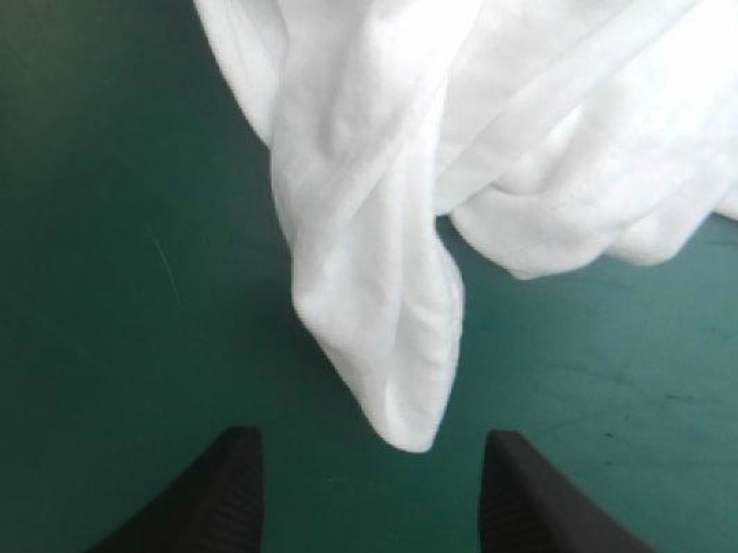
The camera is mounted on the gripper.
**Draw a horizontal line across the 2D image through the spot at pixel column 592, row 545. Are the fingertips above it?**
Yes.

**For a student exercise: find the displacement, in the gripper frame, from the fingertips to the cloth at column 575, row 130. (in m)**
0.049 m to the right, 0.053 m up and 0.065 m forward in the hand's frame.

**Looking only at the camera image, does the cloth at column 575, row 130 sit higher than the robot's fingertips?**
Yes.

